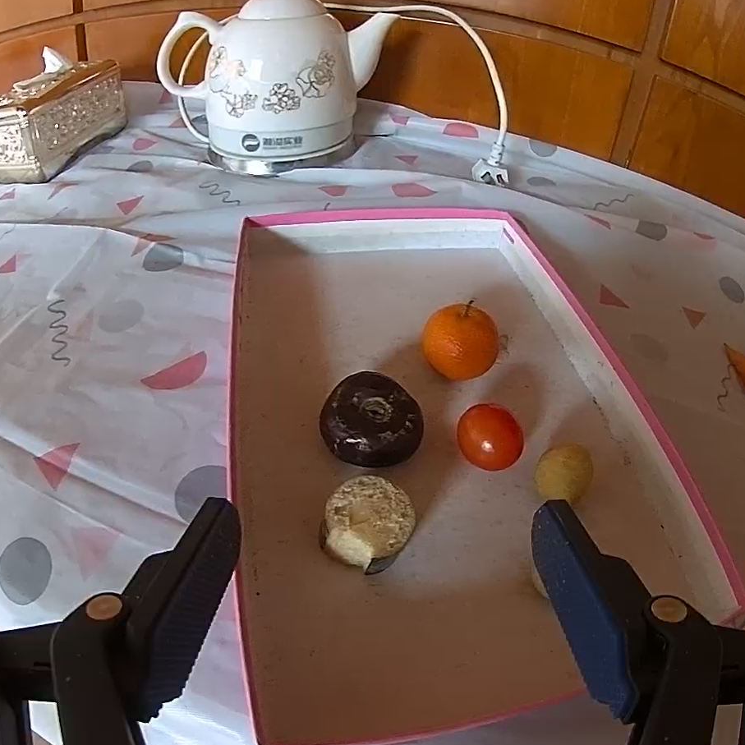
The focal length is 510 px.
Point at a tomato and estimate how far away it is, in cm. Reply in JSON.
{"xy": [489, 437], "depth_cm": 21.0}
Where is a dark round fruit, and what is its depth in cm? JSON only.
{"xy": [370, 419], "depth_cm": 21.0}
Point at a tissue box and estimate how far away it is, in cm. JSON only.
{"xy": [48, 121], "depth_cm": 40.3}
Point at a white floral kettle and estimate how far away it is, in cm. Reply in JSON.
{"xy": [278, 78], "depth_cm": 37.6}
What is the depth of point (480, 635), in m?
0.169
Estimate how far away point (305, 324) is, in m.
0.282
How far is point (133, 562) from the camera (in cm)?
17.5
